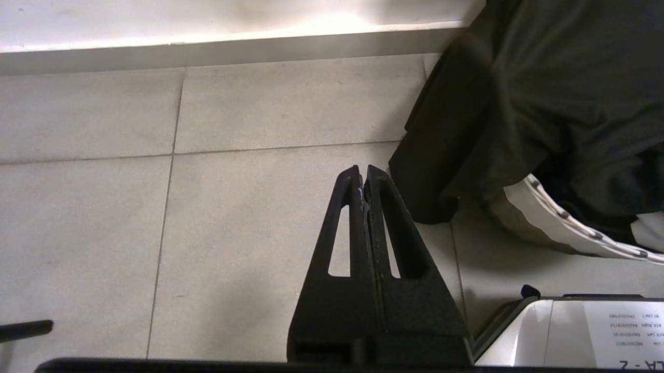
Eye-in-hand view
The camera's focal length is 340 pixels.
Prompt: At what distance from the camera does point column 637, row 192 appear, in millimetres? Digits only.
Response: 374

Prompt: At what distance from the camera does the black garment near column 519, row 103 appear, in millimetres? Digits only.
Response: 351

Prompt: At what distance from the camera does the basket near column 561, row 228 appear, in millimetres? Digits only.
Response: 406

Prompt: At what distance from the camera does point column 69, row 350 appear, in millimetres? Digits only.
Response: 665

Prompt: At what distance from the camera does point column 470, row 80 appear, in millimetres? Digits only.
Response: 401

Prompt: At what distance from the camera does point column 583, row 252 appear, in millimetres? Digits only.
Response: 479

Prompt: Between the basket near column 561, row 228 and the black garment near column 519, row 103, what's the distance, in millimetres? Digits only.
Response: 169

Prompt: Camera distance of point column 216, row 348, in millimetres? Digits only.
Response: 673

